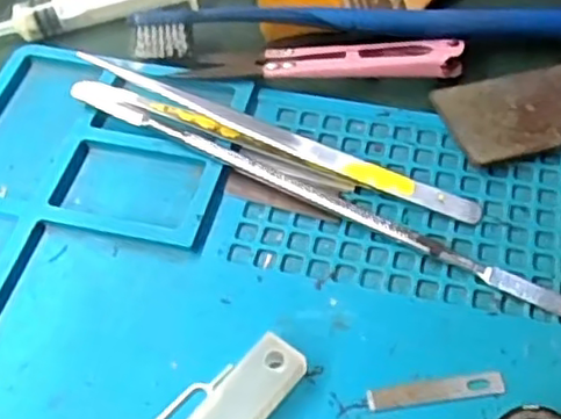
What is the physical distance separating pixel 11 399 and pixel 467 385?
0.392ft

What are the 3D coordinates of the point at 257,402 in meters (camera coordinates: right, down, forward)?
(-0.006, 0.048, 0.190)

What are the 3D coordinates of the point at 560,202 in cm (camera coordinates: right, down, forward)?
(8.6, -0.2, 22.8)

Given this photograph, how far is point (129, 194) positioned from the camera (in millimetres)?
240

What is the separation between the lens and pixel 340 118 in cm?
25.2

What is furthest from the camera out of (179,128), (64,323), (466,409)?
(179,128)

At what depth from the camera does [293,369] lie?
0.194 m

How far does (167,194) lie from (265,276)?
4.4 centimetres

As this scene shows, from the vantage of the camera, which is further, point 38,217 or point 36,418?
point 38,217

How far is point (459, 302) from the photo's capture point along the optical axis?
21.0 centimetres

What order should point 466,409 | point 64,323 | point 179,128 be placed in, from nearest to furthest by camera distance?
point 466,409 < point 64,323 < point 179,128

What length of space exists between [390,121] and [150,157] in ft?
0.261

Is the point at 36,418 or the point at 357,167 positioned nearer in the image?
the point at 36,418

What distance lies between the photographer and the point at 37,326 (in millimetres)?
214

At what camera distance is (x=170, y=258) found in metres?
0.223

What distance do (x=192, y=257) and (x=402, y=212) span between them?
65 mm

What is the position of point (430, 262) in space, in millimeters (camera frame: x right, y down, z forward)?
(44, 16, 218)

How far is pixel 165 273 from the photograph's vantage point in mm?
221

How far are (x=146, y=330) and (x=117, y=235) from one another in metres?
0.032

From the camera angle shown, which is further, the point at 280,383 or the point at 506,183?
the point at 506,183

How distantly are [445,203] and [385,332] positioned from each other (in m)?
0.046

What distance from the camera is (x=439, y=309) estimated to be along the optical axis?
210mm

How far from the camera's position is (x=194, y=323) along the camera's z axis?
0.694ft
